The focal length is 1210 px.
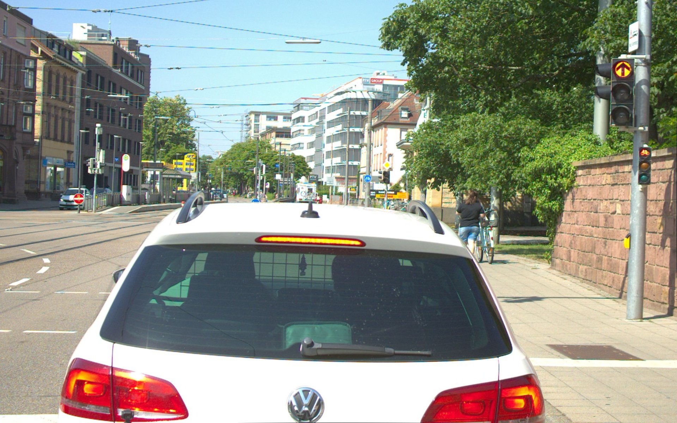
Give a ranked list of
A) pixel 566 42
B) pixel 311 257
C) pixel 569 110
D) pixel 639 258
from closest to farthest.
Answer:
pixel 311 257 < pixel 639 258 < pixel 566 42 < pixel 569 110

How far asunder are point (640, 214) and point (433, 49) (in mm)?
11281

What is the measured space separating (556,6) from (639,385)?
1578cm

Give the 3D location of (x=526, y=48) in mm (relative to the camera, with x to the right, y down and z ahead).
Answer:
(4091, -3393, 25958)

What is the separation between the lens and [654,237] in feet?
54.7

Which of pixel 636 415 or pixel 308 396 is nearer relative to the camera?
pixel 308 396

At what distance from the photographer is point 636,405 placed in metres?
8.42

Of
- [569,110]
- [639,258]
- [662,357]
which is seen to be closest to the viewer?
[662,357]

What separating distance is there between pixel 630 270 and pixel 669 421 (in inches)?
406

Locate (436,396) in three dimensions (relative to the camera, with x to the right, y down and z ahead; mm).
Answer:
(303, 565, 3643)

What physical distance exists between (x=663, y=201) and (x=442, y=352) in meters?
13.2

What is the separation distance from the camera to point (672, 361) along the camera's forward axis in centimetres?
1098

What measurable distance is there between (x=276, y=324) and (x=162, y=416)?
1.45ft

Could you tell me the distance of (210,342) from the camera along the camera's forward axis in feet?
12.1

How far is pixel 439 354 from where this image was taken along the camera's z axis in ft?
12.2

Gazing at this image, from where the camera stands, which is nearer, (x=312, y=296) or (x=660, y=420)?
(x=312, y=296)

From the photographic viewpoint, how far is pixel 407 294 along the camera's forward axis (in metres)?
3.90

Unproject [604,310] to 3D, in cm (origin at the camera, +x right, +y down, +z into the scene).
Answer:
(362, 138, 1626)

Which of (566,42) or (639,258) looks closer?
(639,258)

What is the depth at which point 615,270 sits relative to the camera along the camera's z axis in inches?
740

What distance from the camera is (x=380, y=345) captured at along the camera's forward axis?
3.75 meters

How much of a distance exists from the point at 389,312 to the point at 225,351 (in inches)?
21.1

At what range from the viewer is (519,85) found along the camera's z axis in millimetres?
30967
